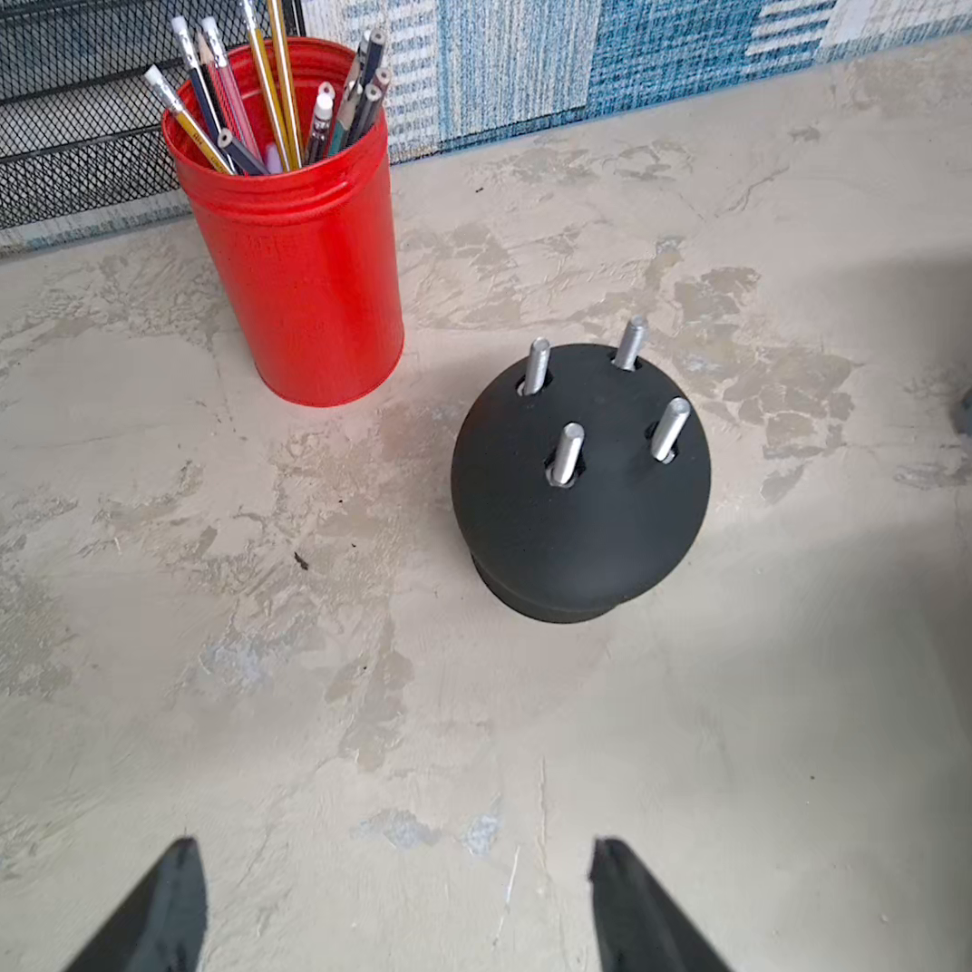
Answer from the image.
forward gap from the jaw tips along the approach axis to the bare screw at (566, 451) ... 15.0 cm
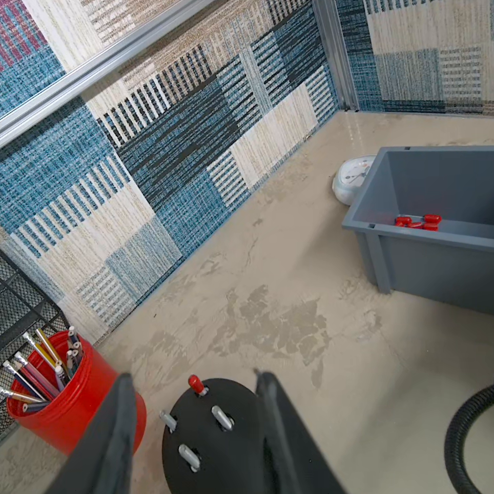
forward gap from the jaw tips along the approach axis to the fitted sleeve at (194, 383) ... 16.0 cm
